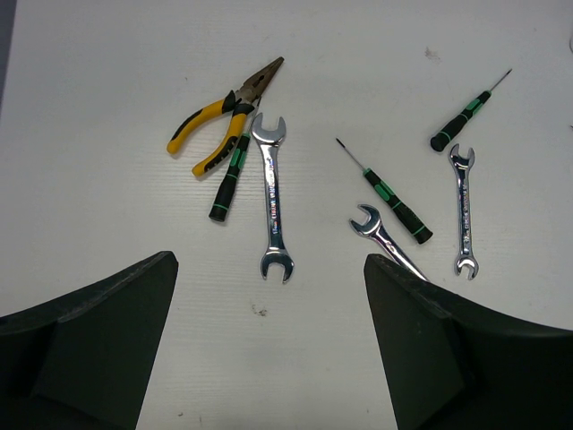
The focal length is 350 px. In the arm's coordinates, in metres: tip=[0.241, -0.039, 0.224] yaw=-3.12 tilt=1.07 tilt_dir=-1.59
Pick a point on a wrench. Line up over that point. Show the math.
Wrench: pixel (271, 197)
Where the gripper would land: (261, 274)
Gap right in the picture ≈ 0.010 m
Gap up in the picture ≈ 0.081 m
Picture right, in the arm's axes = (cos(yaw), sin(yaw)) = (cos(-3.12), sin(-3.12)) = (-1.000, -0.022)
Picture up, in the arm's axes = (-sin(yaw), cos(yaw)) = (0.022, -1.000)
Move = gap right × picture right + gap up × picture up = 0.010 × (-1.000, -0.022) + 0.081 × (0.022, -1.000) = (-0.008, -0.081) m
New position = tip + move = (0.241, -0.039) + (-0.008, -0.081) = (0.233, -0.120) m
Distance to move = √((-0.008)² + (-0.081)²) = 0.081 m
Lined up before the move (within 0.02 m)? 0.081 ≥ 0.02, so no
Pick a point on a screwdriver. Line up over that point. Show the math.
Screwdriver: pixel (230, 175)
Where the gripper would land: (261, 274)
Gap right in the picture ≈ -0.033 m
Gap up in the picture ≈ 0.101 m
Picture right, in the arm's axes = (cos(yaw), sin(yaw)) = (cos(-3.12), sin(-3.12)) = (-1.000, -0.022)
Picture up, in the arm's axes = (-sin(yaw), cos(yaw)) = (0.022, -1.000)
Move = gap right × picture right + gap up × picture up = -0.033 × (-1.000, -0.022) + 0.101 × (0.022, -1.000) = (0.035, -0.100) m
New position = tip + move = (0.241, -0.039) + (0.035, -0.100) = (0.276, -0.139) m
Distance to move = √(0.035² + (-0.100)²) = 0.106 m
Lined up before the move (within 0.02 m)? 0.106 ≥ 0.02, so no
